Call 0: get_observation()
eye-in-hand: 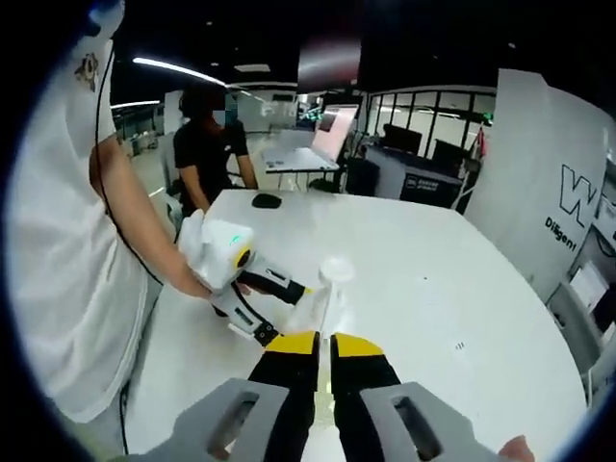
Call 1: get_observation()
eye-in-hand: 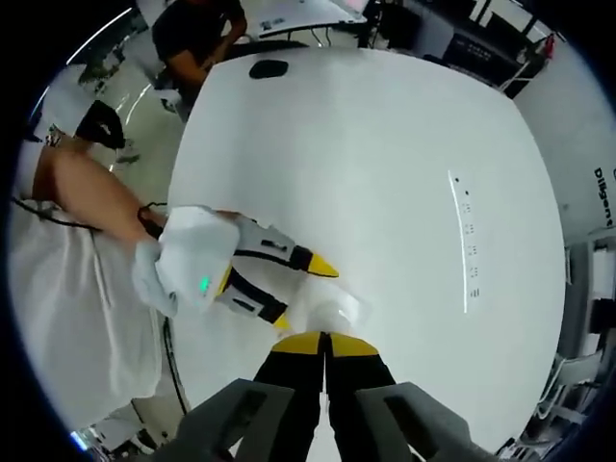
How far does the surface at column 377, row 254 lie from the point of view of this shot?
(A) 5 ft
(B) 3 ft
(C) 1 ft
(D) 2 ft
(C)
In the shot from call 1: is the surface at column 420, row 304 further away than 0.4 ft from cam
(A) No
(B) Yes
(B)
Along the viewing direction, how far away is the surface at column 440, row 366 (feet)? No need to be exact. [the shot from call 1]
1 ft
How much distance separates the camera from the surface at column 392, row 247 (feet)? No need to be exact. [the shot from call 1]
1 ft
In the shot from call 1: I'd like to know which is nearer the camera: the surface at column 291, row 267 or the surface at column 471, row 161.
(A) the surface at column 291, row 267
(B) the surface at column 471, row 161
(A)
